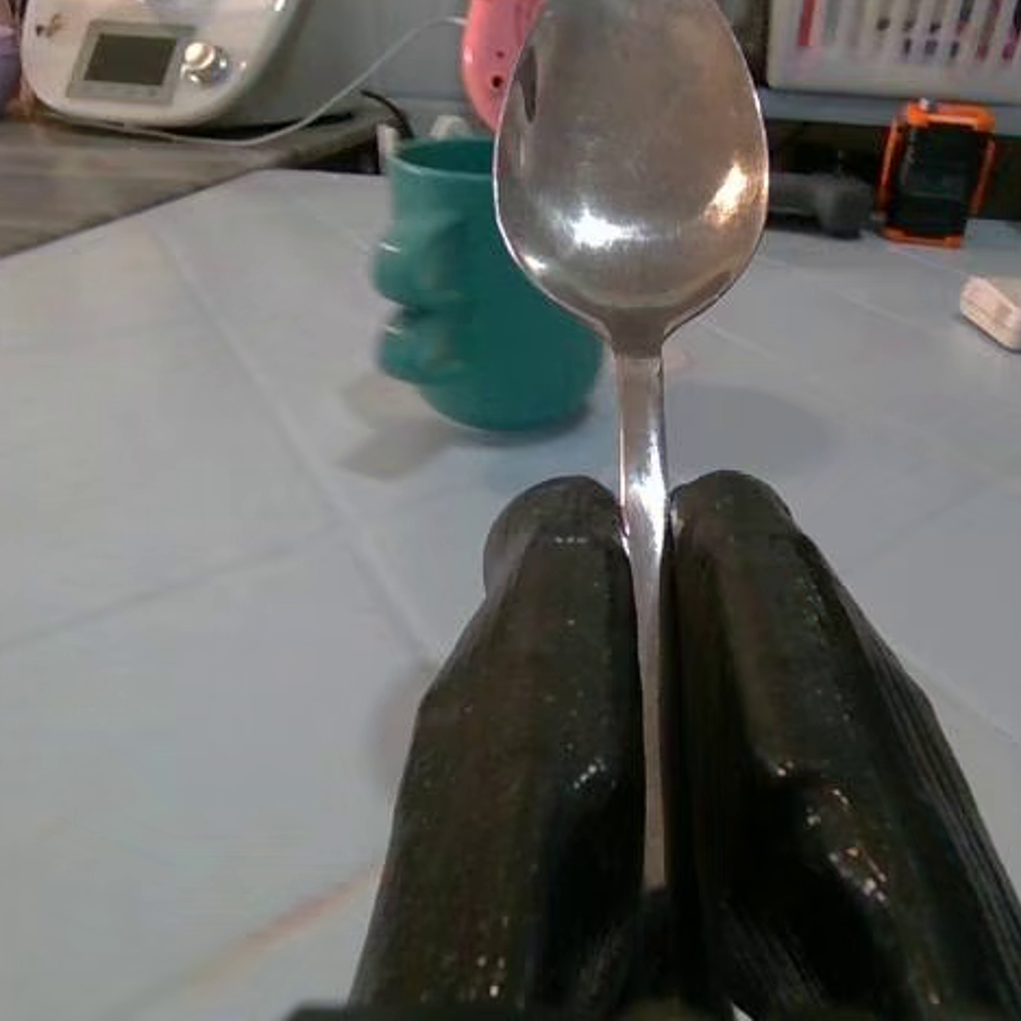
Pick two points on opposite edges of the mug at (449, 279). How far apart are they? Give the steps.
Actual size ≈ 9.9 cm
Endpoints: (388, 165), (530, 427)
Size in pixels = √((530 - 388)² + (427 - 165)²) = 298 px
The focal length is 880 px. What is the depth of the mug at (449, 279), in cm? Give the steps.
Distance from the camera = focal length × actual size / size in pixels = 880 × 9.9 / 298 = 29.2 cm
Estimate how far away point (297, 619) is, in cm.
21.7
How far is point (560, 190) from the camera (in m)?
0.13
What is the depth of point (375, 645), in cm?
21.0
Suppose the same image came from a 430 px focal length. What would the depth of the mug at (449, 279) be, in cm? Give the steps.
Distance from the camera = focal length × actual size / size in pixels = 430 × 9.9 / 298 = 14.3 cm
